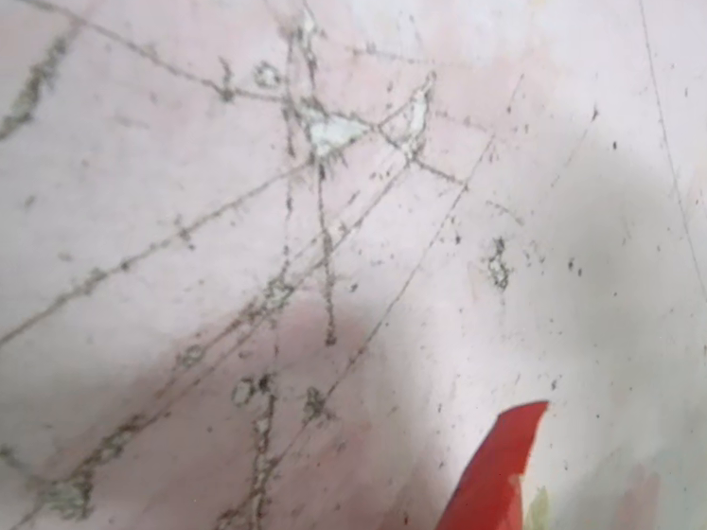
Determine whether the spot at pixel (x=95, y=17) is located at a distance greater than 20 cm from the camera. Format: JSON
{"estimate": false}
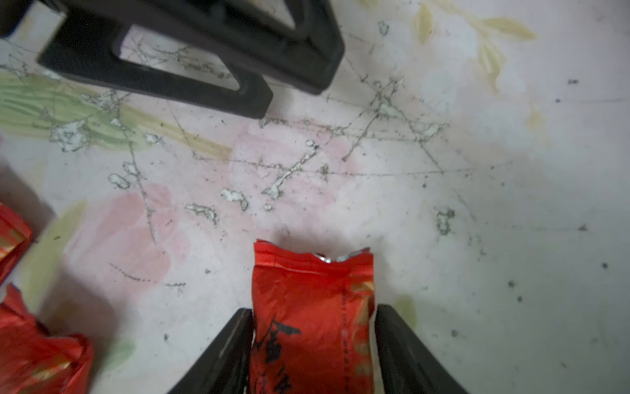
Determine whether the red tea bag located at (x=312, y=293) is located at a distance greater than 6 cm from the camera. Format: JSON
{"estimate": true}
